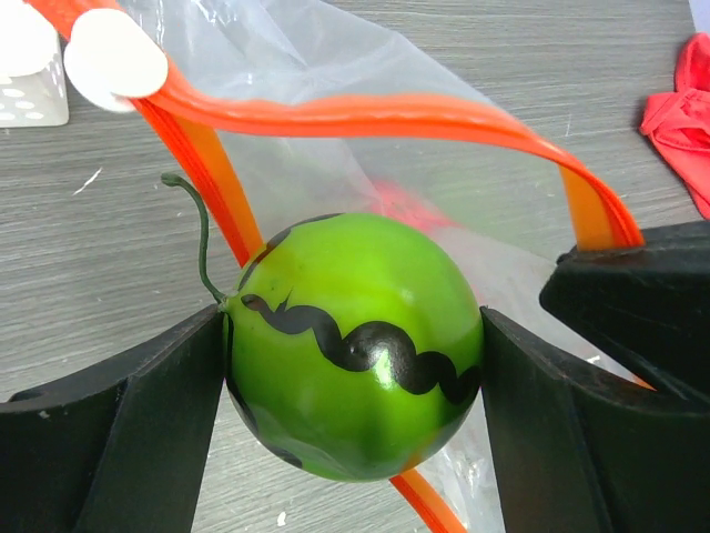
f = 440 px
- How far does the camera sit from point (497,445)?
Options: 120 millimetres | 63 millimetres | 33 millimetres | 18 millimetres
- 120 millimetres
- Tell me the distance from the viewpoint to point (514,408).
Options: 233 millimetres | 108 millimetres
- 108 millimetres
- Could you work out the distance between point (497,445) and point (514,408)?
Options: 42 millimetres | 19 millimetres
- 19 millimetres
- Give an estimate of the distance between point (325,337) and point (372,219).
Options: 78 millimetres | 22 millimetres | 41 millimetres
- 41 millimetres
